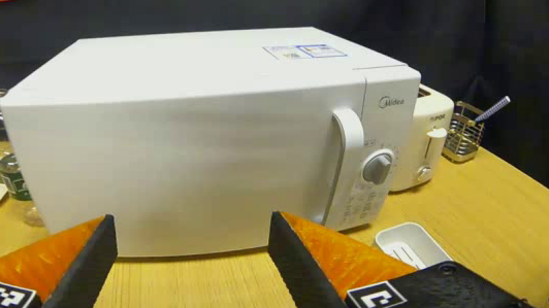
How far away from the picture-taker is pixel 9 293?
6.5 cm

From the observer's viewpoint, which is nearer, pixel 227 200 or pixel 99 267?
pixel 99 267

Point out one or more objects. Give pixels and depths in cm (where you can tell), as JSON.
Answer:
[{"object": "glass jar", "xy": [5, 154]}, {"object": "microwave oven", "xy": [203, 144], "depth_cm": 27.1}, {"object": "round knob", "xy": [377, 168], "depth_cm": 35.1}]

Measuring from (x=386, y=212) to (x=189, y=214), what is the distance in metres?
0.290

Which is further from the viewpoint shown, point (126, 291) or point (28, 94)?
point (126, 291)

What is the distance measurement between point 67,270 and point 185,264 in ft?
0.928

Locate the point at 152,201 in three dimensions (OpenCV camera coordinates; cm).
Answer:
(-11.0, 5.4, 29.1)

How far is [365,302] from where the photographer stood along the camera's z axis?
86 millimetres

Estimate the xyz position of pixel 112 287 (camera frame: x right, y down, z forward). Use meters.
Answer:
(-0.160, 0.179, 0.306)

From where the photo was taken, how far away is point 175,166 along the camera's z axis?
275mm

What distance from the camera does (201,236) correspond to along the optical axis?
0.340 m

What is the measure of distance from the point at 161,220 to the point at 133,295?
0.350 feet

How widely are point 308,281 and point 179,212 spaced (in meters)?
0.222

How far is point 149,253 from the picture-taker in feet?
1.109

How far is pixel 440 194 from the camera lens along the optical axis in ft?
1.618

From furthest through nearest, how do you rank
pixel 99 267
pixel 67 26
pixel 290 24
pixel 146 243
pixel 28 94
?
pixel 290 24 > pixel 67 26 > pixel 146 243 > pixel 28 94 > pixel 99 267

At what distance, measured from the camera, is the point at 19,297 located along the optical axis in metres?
0.065

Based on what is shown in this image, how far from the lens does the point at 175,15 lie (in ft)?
1.949
